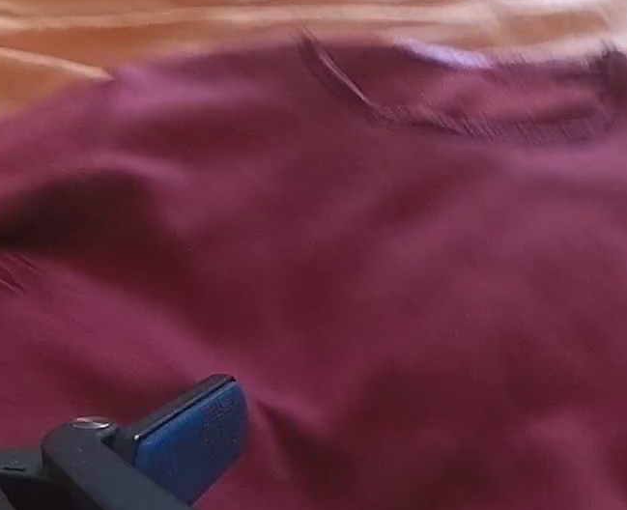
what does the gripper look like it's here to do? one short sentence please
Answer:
it looks like it's about to handle or fold a piece of clothing.
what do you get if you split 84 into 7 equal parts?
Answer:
12 in each part
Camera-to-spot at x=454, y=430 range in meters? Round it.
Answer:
0.21
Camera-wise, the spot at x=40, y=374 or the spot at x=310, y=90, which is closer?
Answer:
spot at x=40, y=374
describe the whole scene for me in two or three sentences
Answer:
a maroon top with a round ribbed neckline is spread out over a shiny orange-tan surface. a black gripper with a blue pad pokes in at the bottom left. the picture is a bit blurry, as if the camera was moving.
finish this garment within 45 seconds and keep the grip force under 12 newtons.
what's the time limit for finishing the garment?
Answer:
45 seconds
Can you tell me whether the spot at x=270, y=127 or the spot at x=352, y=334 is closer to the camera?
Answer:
spot at x=352, y=334
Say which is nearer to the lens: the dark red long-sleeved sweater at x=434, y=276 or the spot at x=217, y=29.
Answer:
dark red long-sleeved sweater at x=434, y=276
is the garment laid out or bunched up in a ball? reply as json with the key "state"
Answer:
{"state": "laid out"}
